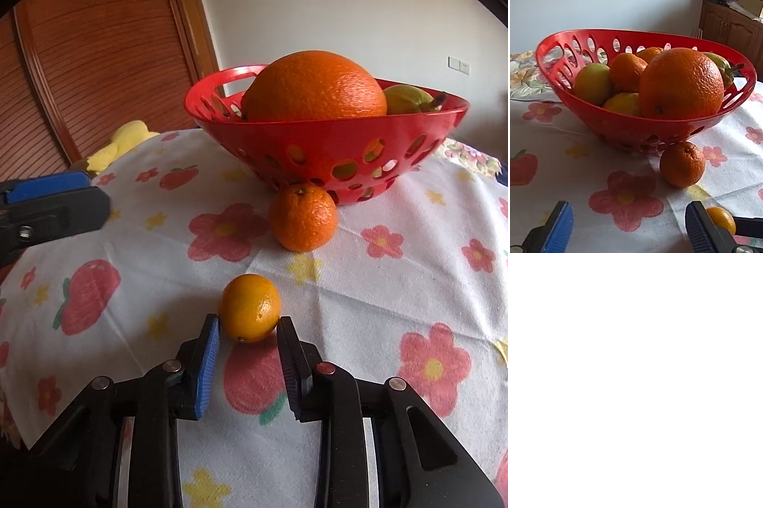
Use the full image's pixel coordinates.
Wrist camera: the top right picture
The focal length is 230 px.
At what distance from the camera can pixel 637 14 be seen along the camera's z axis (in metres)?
1.894

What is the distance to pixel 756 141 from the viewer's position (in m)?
0.302

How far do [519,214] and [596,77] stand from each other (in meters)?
0.165

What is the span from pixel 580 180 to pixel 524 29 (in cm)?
189.5

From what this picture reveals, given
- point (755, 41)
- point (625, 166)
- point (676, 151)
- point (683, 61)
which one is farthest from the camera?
point (755, 41)

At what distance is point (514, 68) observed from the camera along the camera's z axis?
3.220ft

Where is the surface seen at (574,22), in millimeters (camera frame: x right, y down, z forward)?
(-519, -893, 1777)

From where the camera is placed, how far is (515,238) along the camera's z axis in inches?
6.59

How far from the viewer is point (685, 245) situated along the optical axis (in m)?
0.181

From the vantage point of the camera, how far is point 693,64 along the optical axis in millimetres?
181

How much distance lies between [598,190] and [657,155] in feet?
0.263

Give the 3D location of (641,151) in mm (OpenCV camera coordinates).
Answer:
(6, 28, 254)

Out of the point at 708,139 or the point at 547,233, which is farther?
the point at 708,139

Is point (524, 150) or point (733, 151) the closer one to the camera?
point (524, 150)

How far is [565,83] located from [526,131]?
0.079 meters

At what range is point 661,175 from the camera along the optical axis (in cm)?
24.2

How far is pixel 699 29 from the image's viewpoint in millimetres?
2104

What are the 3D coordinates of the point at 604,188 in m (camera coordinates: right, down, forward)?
(-0.032, 0.061, 0.223)

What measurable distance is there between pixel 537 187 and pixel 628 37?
25.4 cm

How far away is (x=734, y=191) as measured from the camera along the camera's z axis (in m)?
0.231

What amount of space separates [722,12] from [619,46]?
180.9 cm

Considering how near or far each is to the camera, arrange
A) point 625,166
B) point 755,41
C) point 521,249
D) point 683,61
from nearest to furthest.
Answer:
point 521,249, point 683,61, point 625,166, point 755,41

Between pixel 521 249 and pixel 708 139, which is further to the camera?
pixel 708 139
